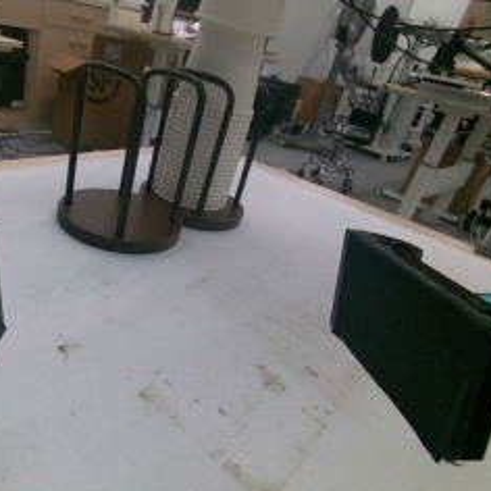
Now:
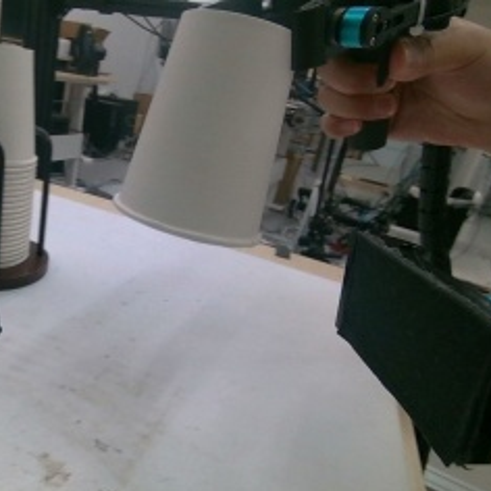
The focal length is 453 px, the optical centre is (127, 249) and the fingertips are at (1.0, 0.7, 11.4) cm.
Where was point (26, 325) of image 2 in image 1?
[228, 263]
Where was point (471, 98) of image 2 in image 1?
out of view
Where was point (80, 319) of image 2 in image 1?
[276, 267]
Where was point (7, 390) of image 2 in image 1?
[220, 308]
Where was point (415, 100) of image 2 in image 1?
out of view
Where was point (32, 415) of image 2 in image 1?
[246, 333]
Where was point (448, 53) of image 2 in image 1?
out of view
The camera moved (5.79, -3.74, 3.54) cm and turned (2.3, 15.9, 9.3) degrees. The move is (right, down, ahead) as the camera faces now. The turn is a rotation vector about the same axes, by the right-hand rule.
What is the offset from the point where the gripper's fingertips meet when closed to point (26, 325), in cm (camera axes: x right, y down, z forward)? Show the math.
Same point in image 1: (228, 263)
Lens distortion: small
Without the rotation = (228, 263) rotated by (-2.3, -15.9, -9.3) degrees = (104, 275)
Shift in x = 104 - 26 = 78 px
Pixels from centre = 104 - 127 = -23 px
Depth = (focal length · move right - pixels from centre · move ahead) / shift = (453 · 5.79 - (-23) · 3.54) / 78 = (2622.87 - (-81.42)) / 78 = 2704.29 / 78 = 34.7 cm
Right of the camera = (x - centre x) · depth / focal length = (26 - 127) · 34.7 / 453 = -7.7 cm
Down from the camera = (y - centre y) · depth / focal length = (325 - 249) · 34.7 / 453 = 5.8 cm
From the fingertips = (right, down, depth) - fingertips = (-7.7, 5.8, 34.7) - (1.0, 0.7, 11.4) = (-8.7, 5.1, 23.3) cm
Between the fingers? no
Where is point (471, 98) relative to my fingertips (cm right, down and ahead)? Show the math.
Same point in image 1: out of view, so can't triangulate
Depth ≈ 25.2 cm
Right of the camera ≈ 19.4 cm
Down from the camera ≈ -8.5 cm
From the fingertips = (right, down, depth) - fingertips = (19.4, -8.5, 25.2) - (1.0, 0.7, 11.4) = (18.4, -9.2, 13.8) cm
Between the fingers? no
